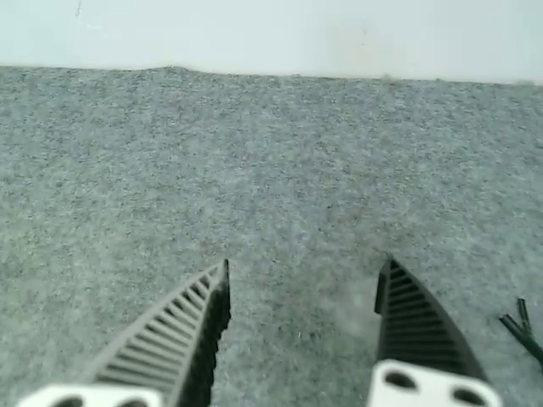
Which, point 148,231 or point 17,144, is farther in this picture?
point 17,144

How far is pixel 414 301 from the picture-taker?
0.095m

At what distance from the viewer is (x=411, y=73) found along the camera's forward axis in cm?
33.5

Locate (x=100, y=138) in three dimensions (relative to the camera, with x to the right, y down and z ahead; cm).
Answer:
(-12.7, -4.9, 28.8)

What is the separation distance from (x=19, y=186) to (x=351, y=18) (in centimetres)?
27.0

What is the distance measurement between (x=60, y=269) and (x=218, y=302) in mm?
167

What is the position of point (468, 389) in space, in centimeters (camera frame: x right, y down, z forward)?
(3.7, 3.4, 7.1)

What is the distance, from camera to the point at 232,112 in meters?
0.309

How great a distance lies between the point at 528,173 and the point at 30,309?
0.343 m

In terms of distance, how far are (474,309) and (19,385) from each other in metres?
0.249

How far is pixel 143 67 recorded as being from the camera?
33.7 centimetres

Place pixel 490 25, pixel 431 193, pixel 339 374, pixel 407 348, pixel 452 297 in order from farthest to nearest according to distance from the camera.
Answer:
1. pixel 490 25
2. pixel 431 193
3. pixel 452 297
4. pixel 339 374
5. pixel 407 348

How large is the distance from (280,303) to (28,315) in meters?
0.139

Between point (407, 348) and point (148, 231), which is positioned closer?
point (407, 348)

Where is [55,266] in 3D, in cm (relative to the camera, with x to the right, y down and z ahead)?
(-12.7, 3.7, 22.8)

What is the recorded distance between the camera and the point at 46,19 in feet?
1.010

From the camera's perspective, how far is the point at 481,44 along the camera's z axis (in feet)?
1.018

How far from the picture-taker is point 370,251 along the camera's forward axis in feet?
0.796

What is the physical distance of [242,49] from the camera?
0.322 metres

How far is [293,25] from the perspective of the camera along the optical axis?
0.304 metres

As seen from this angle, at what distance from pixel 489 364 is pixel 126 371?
0.668 feet

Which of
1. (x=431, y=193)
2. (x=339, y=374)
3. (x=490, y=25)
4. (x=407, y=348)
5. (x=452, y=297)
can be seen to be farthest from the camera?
(x=490, y=25)

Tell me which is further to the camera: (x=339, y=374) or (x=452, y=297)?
(x=452, y=297)
